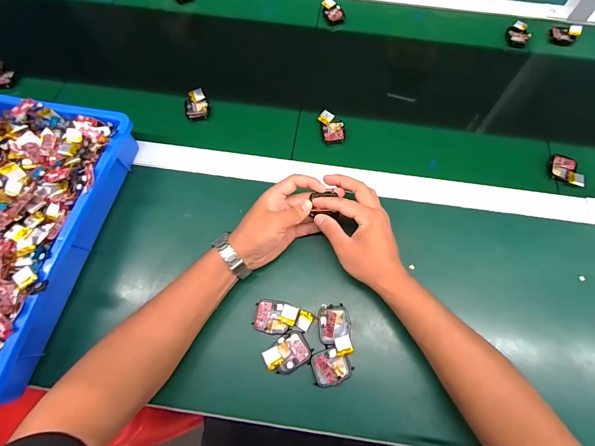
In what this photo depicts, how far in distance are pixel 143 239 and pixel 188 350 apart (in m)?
0.17

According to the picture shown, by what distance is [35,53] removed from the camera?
1.06 meters

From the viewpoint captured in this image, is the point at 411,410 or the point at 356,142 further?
the point at 356,142

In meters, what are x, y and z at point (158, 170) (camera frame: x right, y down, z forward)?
(-0.200, -0.078, 0.490)

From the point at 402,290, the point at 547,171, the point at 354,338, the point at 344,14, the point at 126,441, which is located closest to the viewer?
the point at 402,290

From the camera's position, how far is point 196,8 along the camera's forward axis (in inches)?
24.82

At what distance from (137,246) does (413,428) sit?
410 mm

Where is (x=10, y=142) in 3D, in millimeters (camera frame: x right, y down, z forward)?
(-363, -106, 445)

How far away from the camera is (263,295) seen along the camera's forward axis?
1.375 feet

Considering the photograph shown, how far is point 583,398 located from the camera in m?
0.35

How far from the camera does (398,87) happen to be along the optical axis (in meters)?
0.98

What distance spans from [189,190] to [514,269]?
461 millimetres

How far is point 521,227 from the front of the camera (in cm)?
42.4

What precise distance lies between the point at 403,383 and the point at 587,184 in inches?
15.73

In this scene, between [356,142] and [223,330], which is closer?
[223,330]

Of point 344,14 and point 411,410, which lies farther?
point 344,14

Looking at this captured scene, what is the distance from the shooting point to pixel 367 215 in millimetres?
359

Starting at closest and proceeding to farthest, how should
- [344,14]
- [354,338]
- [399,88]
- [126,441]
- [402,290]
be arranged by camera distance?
[402,290]
[354,338]
[344,14]
[126,441]
[399,88]

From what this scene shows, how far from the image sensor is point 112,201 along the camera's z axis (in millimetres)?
476

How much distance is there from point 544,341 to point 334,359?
0.853ft

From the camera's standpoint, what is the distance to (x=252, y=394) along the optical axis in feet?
1.26

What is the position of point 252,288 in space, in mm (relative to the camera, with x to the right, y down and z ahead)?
(-54, 81, 421)

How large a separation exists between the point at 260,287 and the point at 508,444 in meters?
0.30
